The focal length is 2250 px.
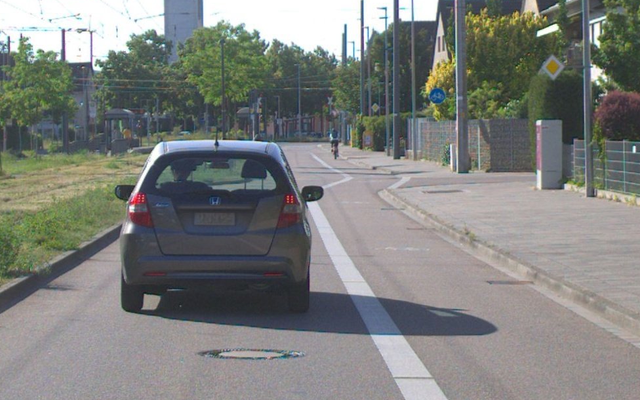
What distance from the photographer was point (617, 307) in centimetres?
1983

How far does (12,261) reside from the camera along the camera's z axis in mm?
23231

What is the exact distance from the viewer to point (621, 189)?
48168 mm

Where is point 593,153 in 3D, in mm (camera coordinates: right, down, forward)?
(6395, -1087, 52701)

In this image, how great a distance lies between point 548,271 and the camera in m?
25.5

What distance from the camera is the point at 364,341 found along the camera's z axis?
17174 mm

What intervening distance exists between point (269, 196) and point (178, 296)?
1.33 metres

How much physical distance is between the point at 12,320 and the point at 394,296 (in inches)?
196

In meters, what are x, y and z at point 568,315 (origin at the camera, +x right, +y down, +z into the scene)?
(2.25, 1.03, 20.33)

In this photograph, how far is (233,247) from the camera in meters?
18.6

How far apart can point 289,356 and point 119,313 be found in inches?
160

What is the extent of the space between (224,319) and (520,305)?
11.2 feet

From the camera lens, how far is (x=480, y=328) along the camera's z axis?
61.3 feet

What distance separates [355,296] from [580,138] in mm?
32338

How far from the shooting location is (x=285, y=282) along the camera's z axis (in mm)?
18679

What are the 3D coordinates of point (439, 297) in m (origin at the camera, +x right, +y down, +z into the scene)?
(1.18, 0.96, 22.35)

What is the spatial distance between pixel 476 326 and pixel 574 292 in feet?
13.9

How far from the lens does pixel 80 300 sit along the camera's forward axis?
21.4 meters
